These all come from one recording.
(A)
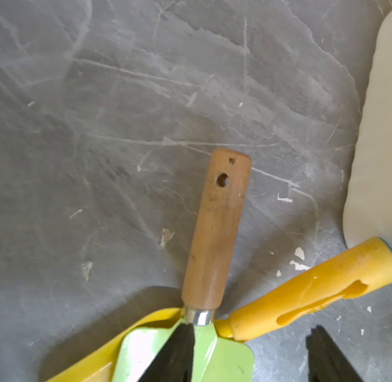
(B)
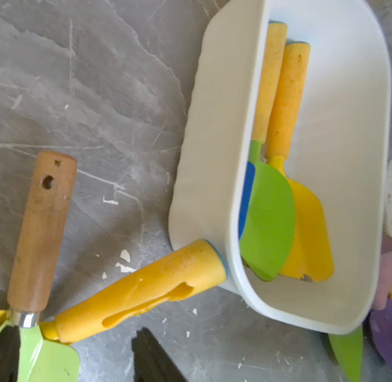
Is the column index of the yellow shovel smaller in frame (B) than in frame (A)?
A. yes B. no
A
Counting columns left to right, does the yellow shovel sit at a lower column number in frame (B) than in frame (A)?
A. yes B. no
A
